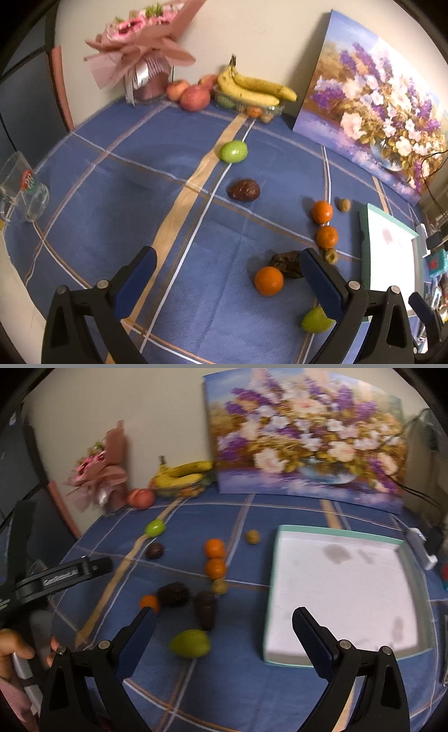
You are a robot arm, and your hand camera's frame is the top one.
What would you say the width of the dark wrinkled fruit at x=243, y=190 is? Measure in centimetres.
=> 3.3cm
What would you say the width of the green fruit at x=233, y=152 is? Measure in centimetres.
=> 5.1cm
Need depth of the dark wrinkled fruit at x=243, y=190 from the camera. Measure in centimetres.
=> 24.2cm
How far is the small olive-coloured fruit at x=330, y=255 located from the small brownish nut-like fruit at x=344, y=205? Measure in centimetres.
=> 11.4cm
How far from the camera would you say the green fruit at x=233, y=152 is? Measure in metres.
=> 0.279m
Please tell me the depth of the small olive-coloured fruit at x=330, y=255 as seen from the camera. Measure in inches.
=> 8.3in
